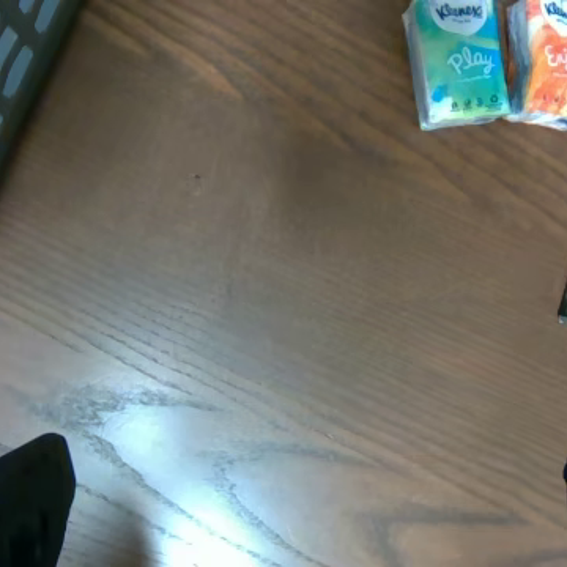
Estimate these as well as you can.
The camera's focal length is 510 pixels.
**Question:** Teleop check: in the wrist view, should I jog up or down to line up with the printed packet at (552,24), and how far (inches)? Round it. Return JSON. Positive means up.
**Answer:** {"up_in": 3}

**Question:** How far off are the gripper fingertips from the mint-green crinkled plastic packet at (457,63) (inches)? Round it. Return JSON.
**Answer:** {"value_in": 11}

**Question:** How far forward along the tool axis does the printed packet at (552,24) sit relative to the gripper's fingertips (inches)? Round it. Return JSON.
**Answer:** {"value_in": 11}

**Question:** Sideways adjustment for the printed packet at (552,24) (inches)? Round it. Return JSON. Use signs: + is right.
**Answer:** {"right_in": 6}

